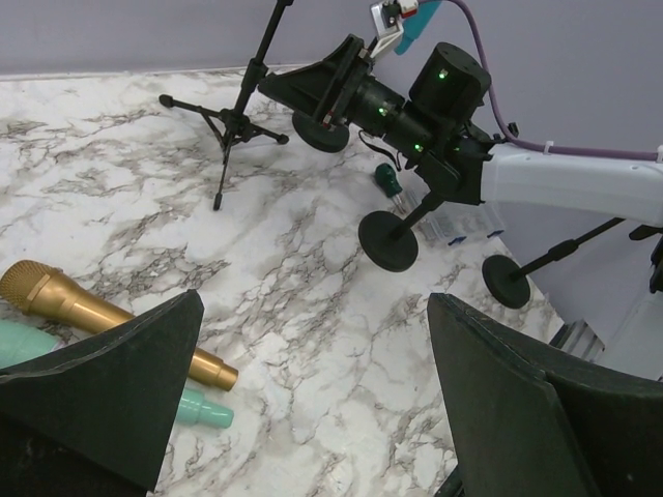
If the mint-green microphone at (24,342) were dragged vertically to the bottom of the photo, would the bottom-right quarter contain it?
no

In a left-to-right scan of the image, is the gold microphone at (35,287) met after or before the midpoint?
before

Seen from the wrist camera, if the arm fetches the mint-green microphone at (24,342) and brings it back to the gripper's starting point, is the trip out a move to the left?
yes

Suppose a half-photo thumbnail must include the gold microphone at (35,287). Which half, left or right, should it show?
left

